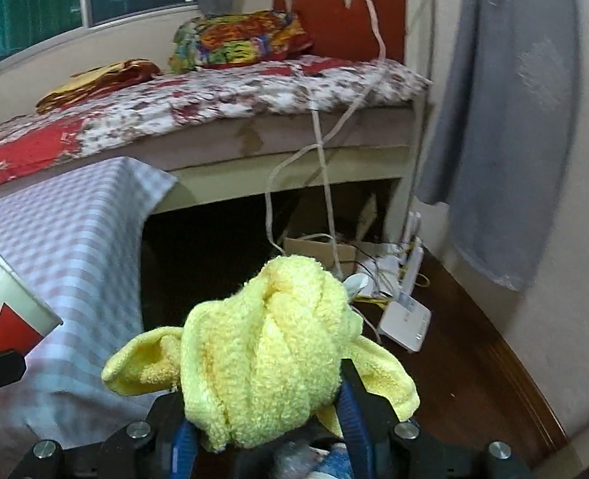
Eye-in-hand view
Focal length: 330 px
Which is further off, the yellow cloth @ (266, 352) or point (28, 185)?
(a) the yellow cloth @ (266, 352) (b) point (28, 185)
(b)
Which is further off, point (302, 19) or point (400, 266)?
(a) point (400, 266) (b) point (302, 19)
(b)
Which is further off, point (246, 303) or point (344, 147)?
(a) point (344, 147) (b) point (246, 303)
(a)
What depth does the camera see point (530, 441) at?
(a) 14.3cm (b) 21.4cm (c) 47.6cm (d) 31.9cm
(c)
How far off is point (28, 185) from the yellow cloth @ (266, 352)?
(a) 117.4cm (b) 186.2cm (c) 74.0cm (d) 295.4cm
(c)
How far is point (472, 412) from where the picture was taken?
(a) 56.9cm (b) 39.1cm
(a)
